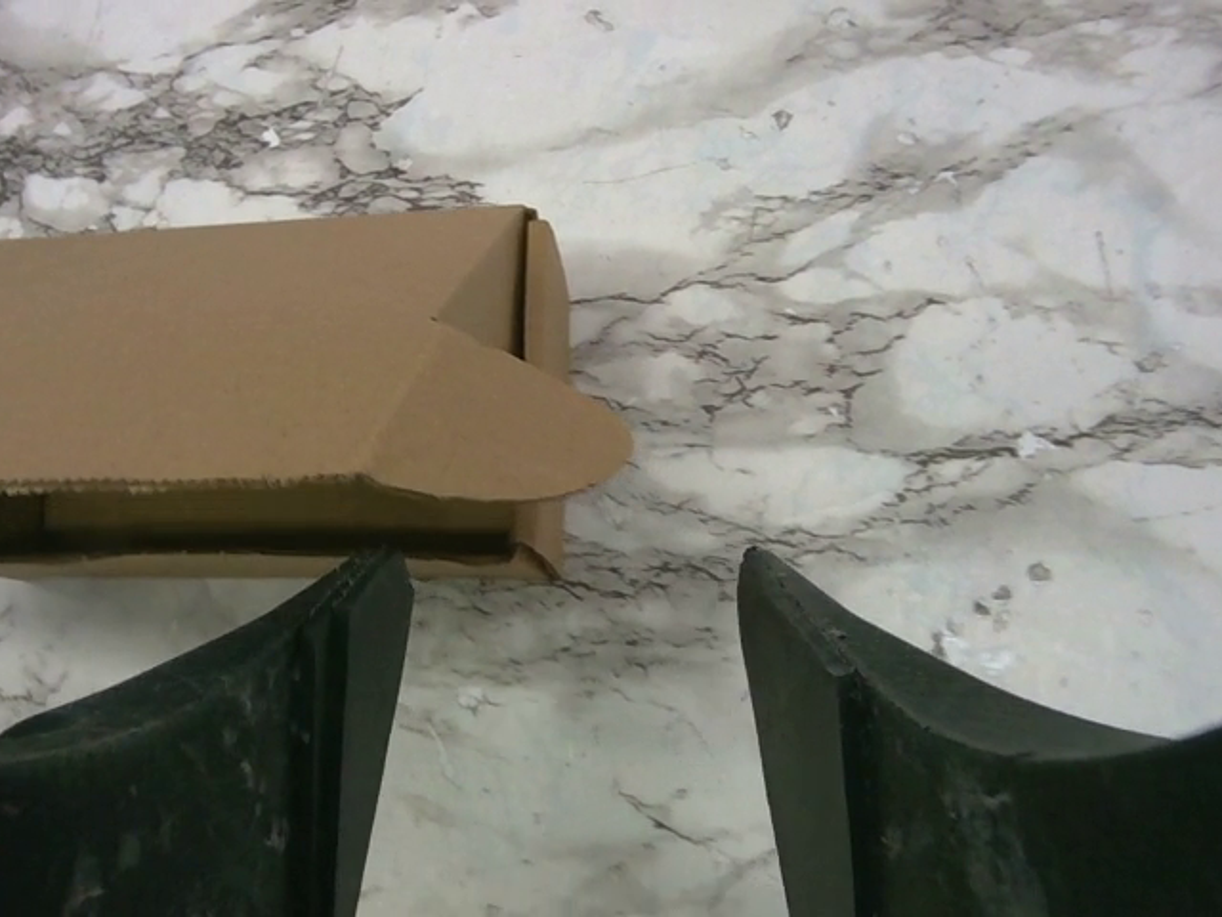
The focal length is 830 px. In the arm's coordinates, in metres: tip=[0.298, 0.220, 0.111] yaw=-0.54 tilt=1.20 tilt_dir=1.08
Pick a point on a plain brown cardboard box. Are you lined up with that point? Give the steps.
Plain brown cardboard box: pixel (249, 400)
Spot straight below the gripper: (634, 633)
Offset right in the picture ≈ -0.042 m
Offset up in the picture ≈ 0.020 m
Picture right, in the arm's axes = (cos(yaw), sin(yaw)) = (cos(-0.54), sin(-0.54)) = (0.858, -0.514)
Picture up, in the arm's axes = (-sin(yaw), cos(yaw)) = (0.514, 0.858)
Move = offset right · picture right + offset up · picture up = -0.042 · (0.858, -0.514) + 0.020 · (0.514, 0.858) = (-0.026, 0.039) m
Target = tip + move = (0.298, 0.220) + (-0.026, 0.039) = (0.272, 0.259) m
Distance to move = √((-0.026)² + 0.039²) = 0.047 m
Lined up (within 0.02 m)? 0.047 ≥ 0.02, so no
